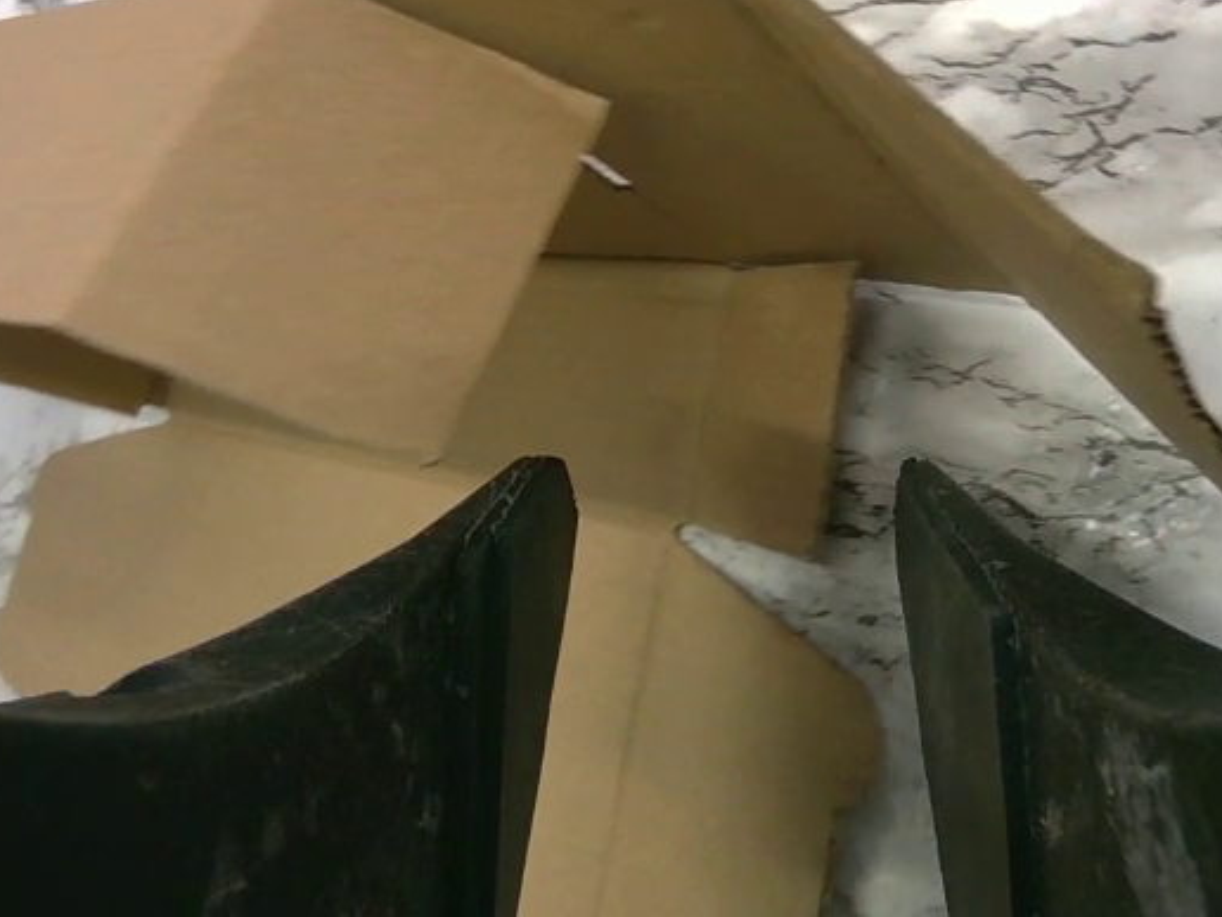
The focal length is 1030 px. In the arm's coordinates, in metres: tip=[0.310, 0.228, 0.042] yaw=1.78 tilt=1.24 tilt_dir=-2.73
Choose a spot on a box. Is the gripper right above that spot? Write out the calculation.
Box: at (219, 195)
Going straight down, the gripper lands at: (730, 485)
Error right in the picture ≈ -0.014 m
Error up in the picture ≈ 0.019 m
Picture right, in the arm's axes = (cos(yaw), sin(yaw)) = (cos(1.78), sin(1.78)) = (-0.208, 0.978)
Picture up, in the arm's axes = (-sin(yaw), cos(yaw)) = (-0.978, -0.208)
Move = error right · picture right + error up · picture up = -0.014 · (-0.208, 0.978) + 0.019 · (-0.978, -0.208) = (-0.016, -0.018) m
New position = tip + move = (0.310, 0.228) + (-0.016, -0.018) = (0.294, 0.210) m
Distance to move = √((-0.016)² + (-0.018)²) = 0.024 m
Lined up (within 0.02 m)? 0.024 ≥ 0.02, so no
